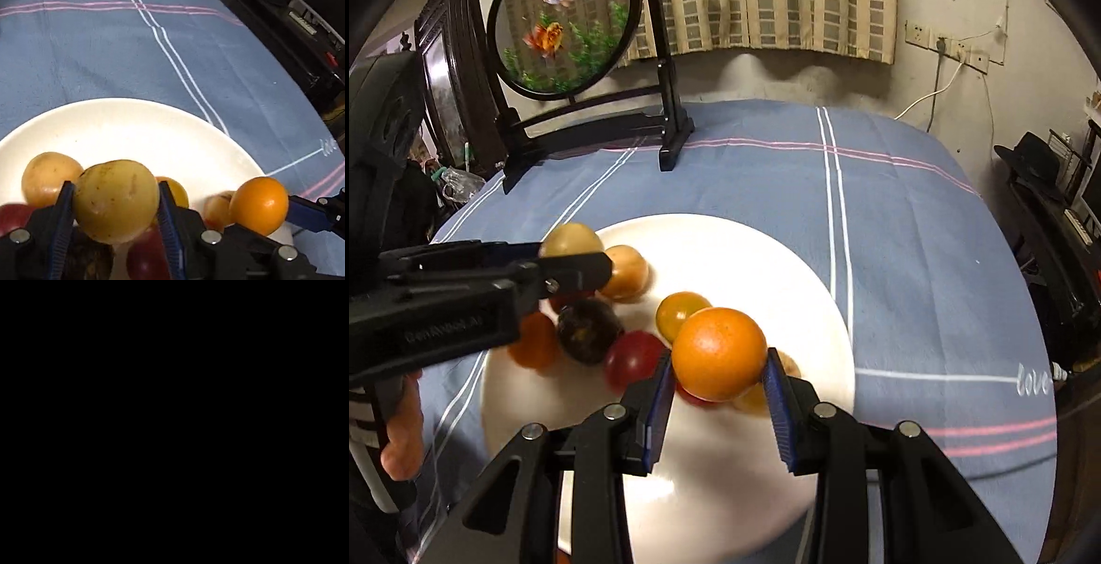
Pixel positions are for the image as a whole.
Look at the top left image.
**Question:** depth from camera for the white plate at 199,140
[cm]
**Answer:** Roughly 23.3cm from the viewpoint.

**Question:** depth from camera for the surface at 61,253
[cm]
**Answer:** Roughly 7.9cm from the viewpoint.

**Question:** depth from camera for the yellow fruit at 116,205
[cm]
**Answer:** Roughly 9.8cm from the viewpoint.

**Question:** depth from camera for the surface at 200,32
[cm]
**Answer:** Roughly 36.8cm from the viewpoint.

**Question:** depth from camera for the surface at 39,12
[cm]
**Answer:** Roughly 28.2cm from the viewpoint.

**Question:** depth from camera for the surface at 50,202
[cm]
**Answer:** Roughly 14.9cm from the viewpoint.

